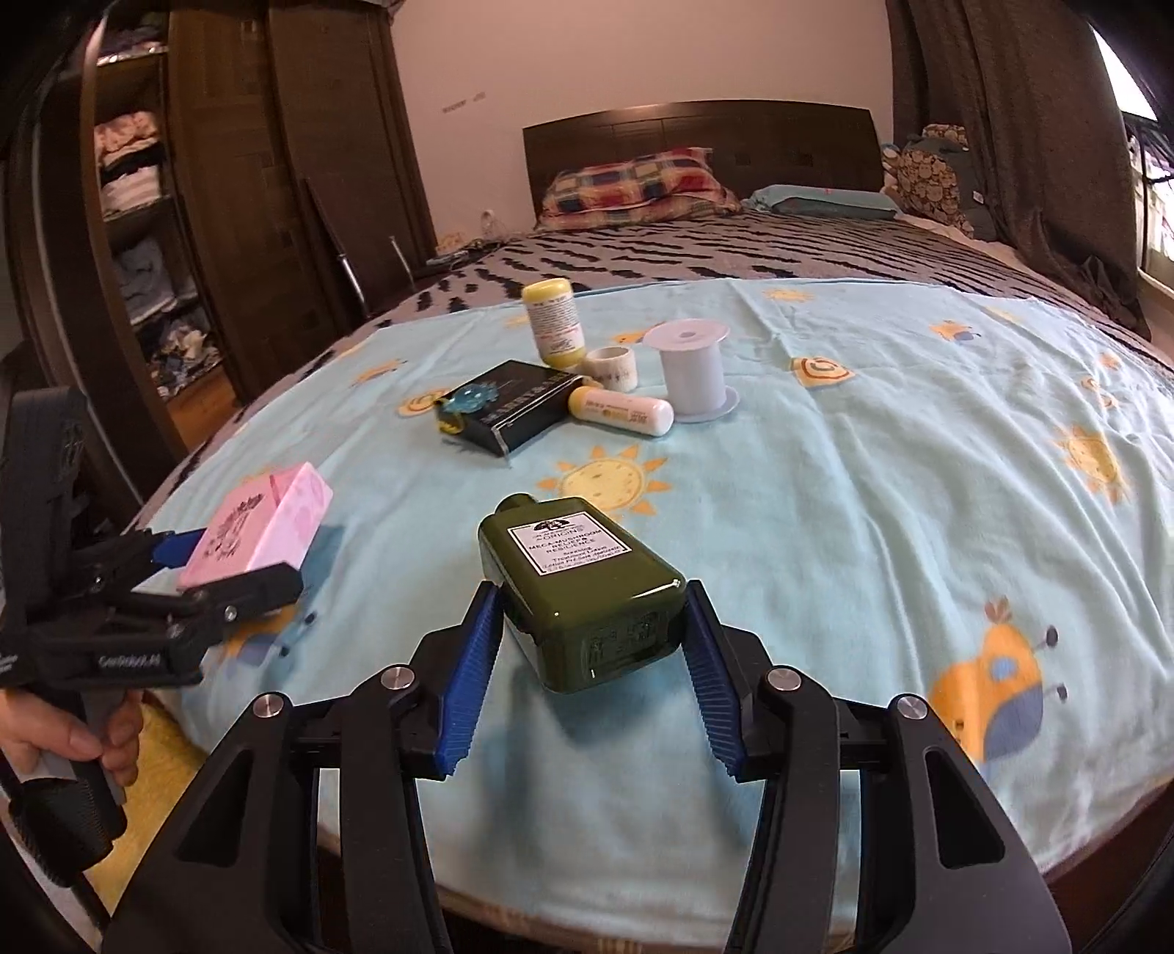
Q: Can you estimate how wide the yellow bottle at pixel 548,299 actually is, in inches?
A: Around 1.1 in.
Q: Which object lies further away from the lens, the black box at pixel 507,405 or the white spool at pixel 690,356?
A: The black box.
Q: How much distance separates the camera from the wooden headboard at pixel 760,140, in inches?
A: Around 50.3 in.
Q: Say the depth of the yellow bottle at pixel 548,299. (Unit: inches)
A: Around 9.8 in.
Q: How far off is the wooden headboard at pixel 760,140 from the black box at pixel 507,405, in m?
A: Around 1.791 m.
